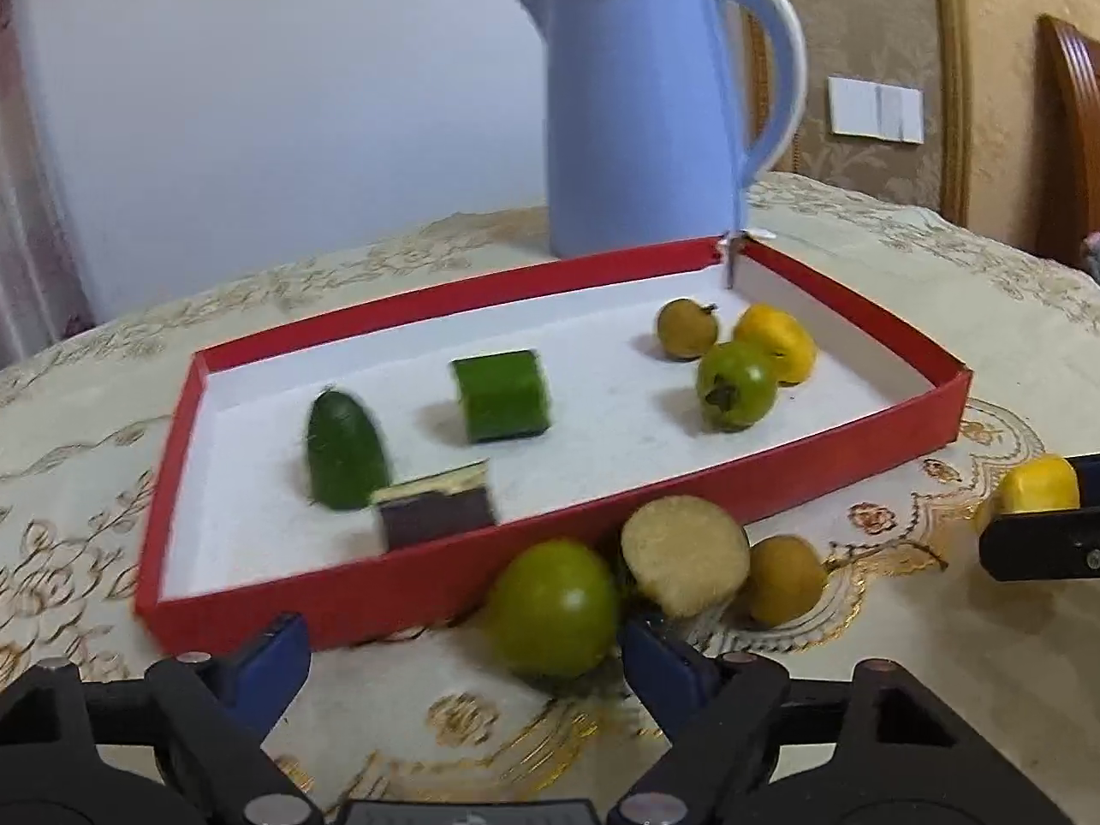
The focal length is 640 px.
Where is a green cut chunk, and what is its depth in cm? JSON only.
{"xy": [503, 396], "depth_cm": 24.3}
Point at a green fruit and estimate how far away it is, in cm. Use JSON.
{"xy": [555, 604], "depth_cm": 15.2}
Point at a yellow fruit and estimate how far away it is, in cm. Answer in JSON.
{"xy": [764, 326], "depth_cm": 26.4}
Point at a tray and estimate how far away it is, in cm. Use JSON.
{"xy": [237, 543], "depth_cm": 22.5}
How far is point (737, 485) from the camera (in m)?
0.185
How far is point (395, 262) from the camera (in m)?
0.499
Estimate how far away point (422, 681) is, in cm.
17.0
